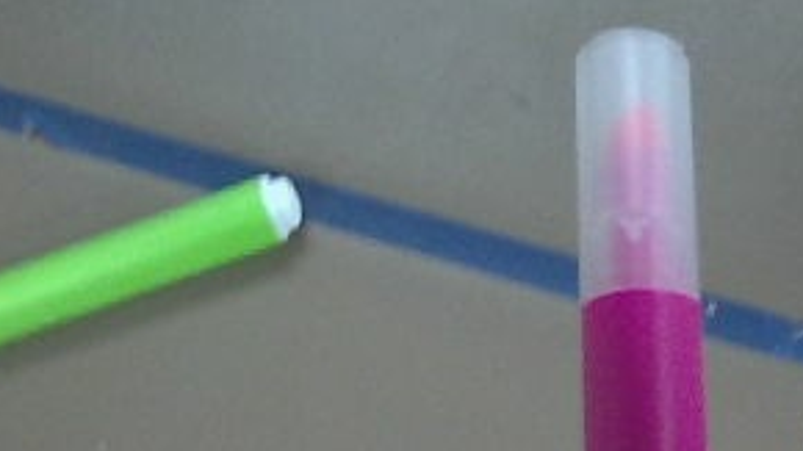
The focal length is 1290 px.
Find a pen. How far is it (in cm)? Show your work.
Location: (95, 272)
Endpoints: (2, 271), (25, 336)
Span in pixels = √((25 − 2)² + (336 − 271)²) = 69 px
True span ≈ 1.6 cm
Distance from the camera = focal length × true span ÷ span in pixels = 1290 × 1.6 ÷ 69 = 29.9 cm
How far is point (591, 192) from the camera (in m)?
0.177
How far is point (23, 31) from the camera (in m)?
0.315
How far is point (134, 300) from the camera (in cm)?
30.1
